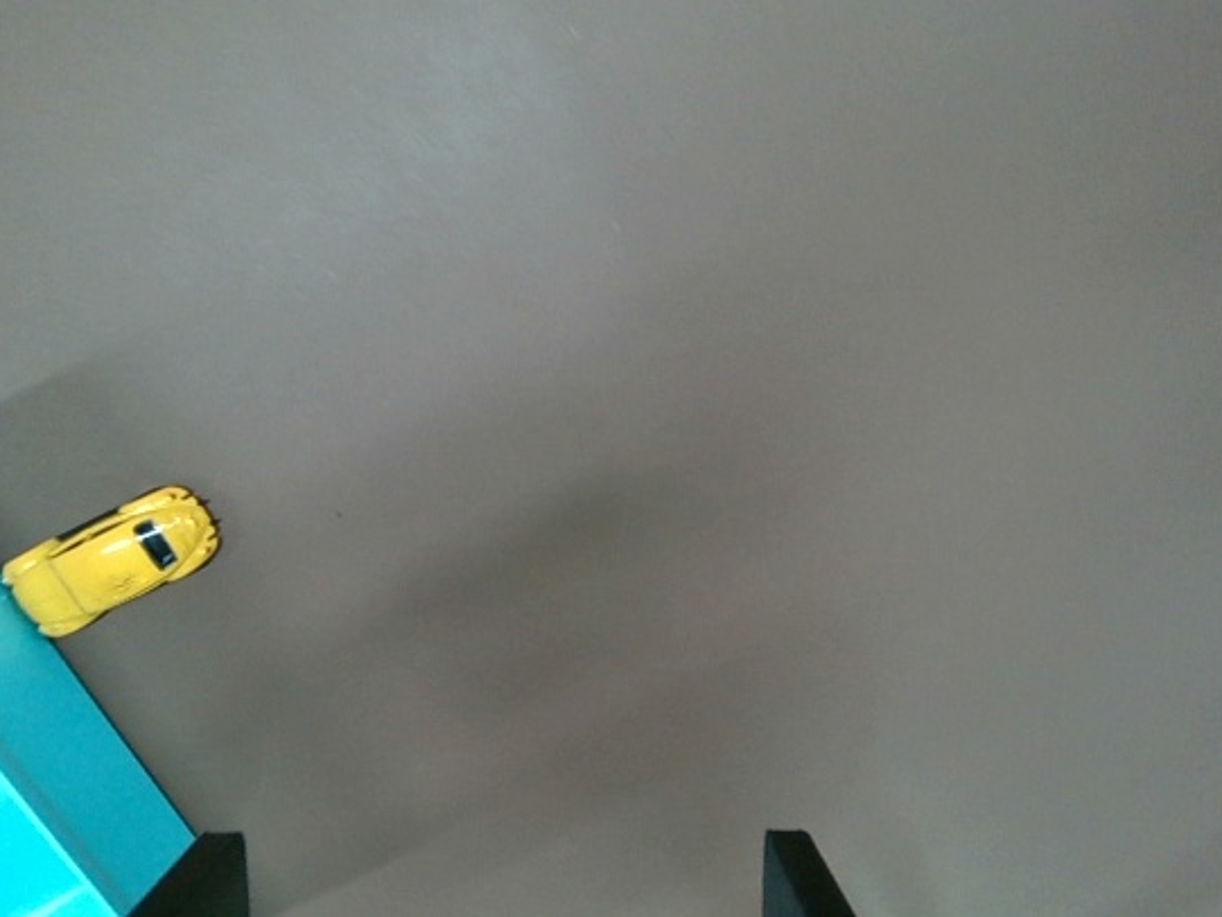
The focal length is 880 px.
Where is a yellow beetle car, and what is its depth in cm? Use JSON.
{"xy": [116, 561], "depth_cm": 44.1}
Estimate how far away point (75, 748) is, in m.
0.449
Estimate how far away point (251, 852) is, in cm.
52.5
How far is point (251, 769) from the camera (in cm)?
51.0
